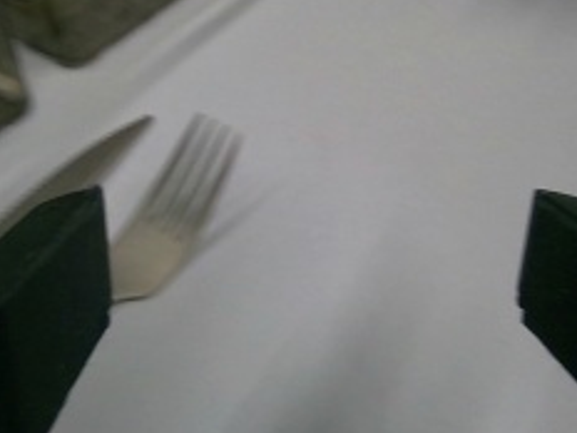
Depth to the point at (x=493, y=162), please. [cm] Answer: Roughly 21.5 cm
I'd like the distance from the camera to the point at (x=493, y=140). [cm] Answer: Roughly 22.3 cm
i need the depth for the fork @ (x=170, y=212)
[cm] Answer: Roughly 18.6 cm
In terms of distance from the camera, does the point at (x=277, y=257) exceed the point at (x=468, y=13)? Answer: No
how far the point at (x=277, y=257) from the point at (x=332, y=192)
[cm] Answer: Roughly 3.5 cm
